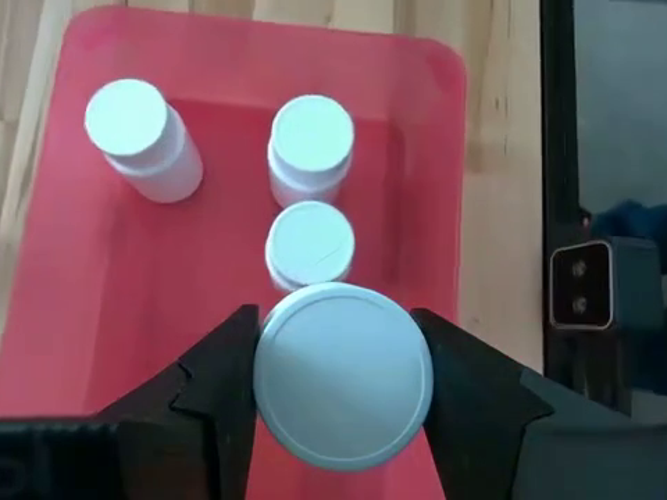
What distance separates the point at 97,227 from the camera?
0.810ft

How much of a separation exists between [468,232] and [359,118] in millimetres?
93

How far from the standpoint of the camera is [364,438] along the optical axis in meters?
0.09

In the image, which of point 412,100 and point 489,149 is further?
point 489,149

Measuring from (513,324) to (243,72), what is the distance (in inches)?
8.09

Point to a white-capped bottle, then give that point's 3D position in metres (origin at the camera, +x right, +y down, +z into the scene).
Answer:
[342, 372], at (0.002, 0.024, 0.087)

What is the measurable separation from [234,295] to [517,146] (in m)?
0.19

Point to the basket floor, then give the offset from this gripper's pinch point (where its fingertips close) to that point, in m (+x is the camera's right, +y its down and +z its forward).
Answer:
[131, 278], offset (-0.116, -0.004, 0.135)

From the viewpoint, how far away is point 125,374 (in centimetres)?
23.6

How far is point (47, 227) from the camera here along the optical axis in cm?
19.6

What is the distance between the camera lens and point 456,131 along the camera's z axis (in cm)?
20.5

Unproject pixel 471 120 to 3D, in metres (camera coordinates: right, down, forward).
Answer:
(0.084, -0.079, 0.281)

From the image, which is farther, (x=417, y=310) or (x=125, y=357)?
(x=125, y=357)

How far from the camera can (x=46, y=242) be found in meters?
0.20

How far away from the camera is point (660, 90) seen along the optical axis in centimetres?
29.5

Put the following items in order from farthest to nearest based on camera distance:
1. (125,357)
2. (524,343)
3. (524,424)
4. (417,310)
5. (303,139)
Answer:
1. (524,343)
2. (125,357)
3. (303,139)
4. (417,310)
5. (524,424)

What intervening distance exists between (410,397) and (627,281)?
0.569ft

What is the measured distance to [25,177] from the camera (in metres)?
0.25

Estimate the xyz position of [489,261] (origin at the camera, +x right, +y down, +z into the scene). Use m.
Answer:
(0.089, 0.007, 0.266)
